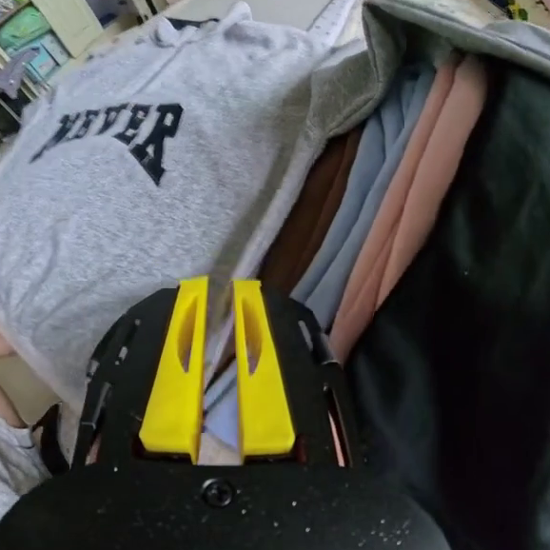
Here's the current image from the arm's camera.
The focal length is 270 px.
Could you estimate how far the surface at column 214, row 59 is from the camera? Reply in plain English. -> Depth: 39.4cm.
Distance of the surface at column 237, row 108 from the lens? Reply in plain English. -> The surface at column 237, row 108 sits about 34.0cm away.
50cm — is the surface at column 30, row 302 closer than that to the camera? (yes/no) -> Yes
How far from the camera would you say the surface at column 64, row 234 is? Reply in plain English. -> It's roughly 29.9cm from the lens.
